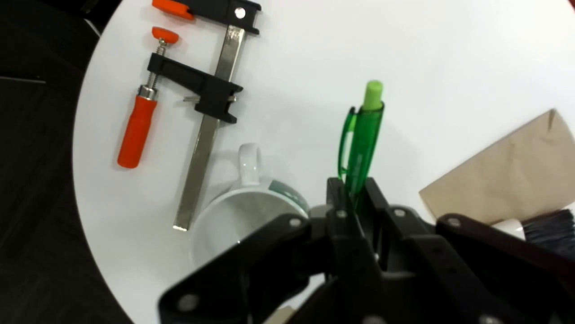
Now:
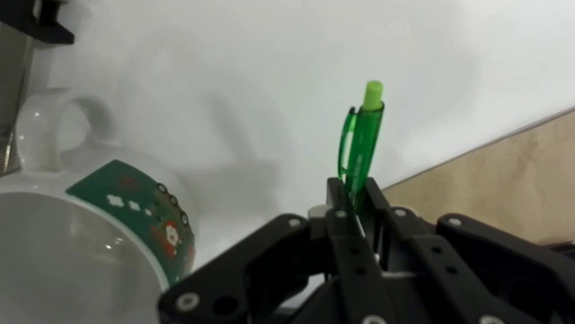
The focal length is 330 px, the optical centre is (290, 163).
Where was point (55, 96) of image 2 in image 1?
[250, 146]
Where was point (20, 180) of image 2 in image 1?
[244, 187]
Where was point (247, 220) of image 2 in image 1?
hidden
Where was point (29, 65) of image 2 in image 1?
[214, 137]
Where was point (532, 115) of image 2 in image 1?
[507, 129]
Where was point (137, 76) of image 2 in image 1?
[269, 136]
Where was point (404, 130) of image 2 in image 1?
[430, 148]
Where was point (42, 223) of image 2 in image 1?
[224, 228]
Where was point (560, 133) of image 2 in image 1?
[528, 137]
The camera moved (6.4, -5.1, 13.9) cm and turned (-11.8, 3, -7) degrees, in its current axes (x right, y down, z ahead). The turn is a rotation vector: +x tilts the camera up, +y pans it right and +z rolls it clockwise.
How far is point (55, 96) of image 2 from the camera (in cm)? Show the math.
In image 1: (250, 146)
Lens distortion: small
With the camera's turn undone = (250, 146) rotated by (11.8, -3, 7) degrees = (237, 70)
Shift in x = 237 - 55 = 182 px
Pixels from centre = 237 - 290 = -53 px
Depth = (focal length · move right - pixels from centre · move ahead) / shift = (330 · 6.4 - (-53) · 13.9) / 182 = (2112 - (-736.7)) / 182 = 2848.7 / 182 = 15.7 cm
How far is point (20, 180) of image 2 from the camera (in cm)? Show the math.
In image 1: (244, 187)
Lens distortion: small
With the camera's turn undone = (244, 187) rotated by (11.8, -3, 7) degrees = (227, 112)
Shift in x = 227 - 20 = 207 px
Pixels from centre = 227 - 290 = -63 px
Depth = (focal length · move right - pixels from centre · move ahead) / shift = (330 · 6.4 - (-63) · 13.9) / 207 = (2112 - (-875.7)) / 207 = 2987.7 / 207 = 14.4 cm
